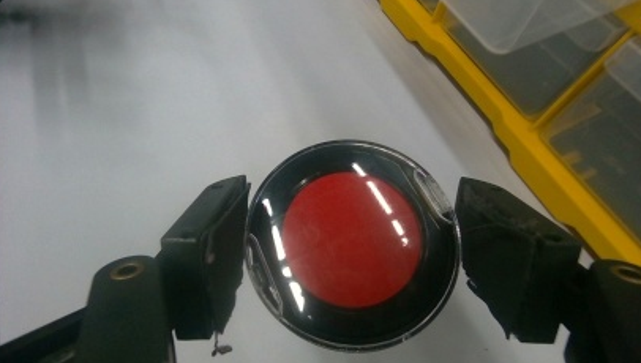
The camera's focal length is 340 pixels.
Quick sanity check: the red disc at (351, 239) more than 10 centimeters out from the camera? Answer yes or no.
No
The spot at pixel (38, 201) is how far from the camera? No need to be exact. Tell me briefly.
Maybe 22 centimeters.
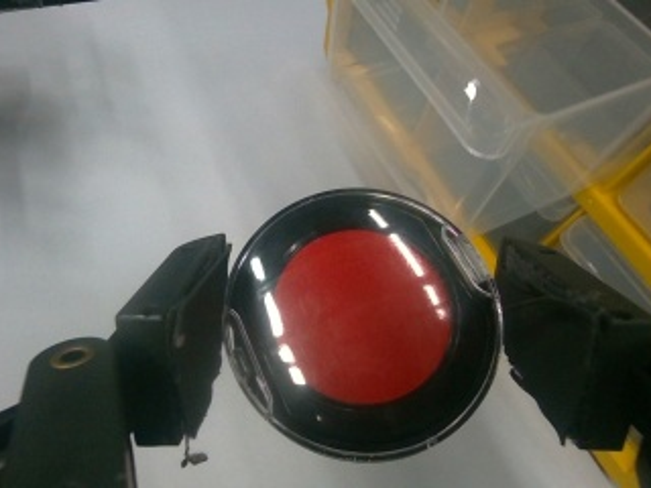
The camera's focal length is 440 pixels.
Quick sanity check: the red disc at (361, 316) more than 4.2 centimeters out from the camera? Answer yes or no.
Yes
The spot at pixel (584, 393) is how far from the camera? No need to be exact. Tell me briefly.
Maybe 7 centimeters.
